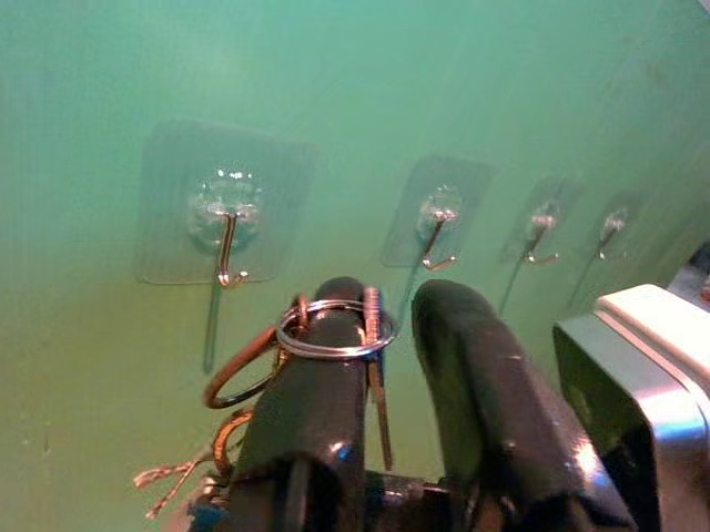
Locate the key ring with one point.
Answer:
(332, 334)

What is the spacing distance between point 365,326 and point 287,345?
15 mm

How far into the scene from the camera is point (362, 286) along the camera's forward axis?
95 millimetres

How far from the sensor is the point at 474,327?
7.7 centimetres

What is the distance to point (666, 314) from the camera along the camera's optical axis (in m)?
0.094

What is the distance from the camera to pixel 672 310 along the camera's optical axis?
0.310 ft

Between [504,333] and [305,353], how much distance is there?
3.3 centimetres

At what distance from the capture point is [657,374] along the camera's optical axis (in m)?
0.087

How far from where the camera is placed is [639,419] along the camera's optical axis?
83 mm

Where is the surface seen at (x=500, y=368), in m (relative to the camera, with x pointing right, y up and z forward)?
(0.021, -0.015, 0.066)

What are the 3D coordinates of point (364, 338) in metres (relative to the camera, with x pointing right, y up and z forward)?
(0.001, -0.013, 0.077)

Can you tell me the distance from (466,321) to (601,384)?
0.116 feet

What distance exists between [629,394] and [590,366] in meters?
0.010

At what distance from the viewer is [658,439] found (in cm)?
8.1

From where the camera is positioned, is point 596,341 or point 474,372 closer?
point 474,372

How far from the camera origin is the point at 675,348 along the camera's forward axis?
0.289ft
